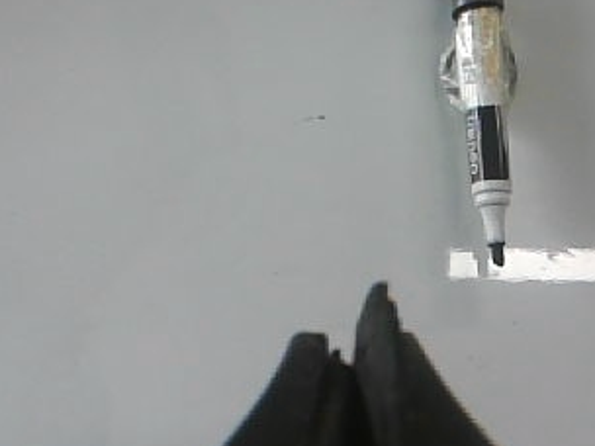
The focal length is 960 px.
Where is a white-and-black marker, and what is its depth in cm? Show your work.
Location: (480, 69)
Edges: (445, 88), (513, 88)
Apparent size = 513 - 445 = 68 px
True size: about 2.6 cm
Distance from the camera = focal length * true size / apparent size = 960 * 2.6 / 68 = 36.7 cm
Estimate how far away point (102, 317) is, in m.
0.364
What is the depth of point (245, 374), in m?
0.361
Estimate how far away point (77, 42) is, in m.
0.382
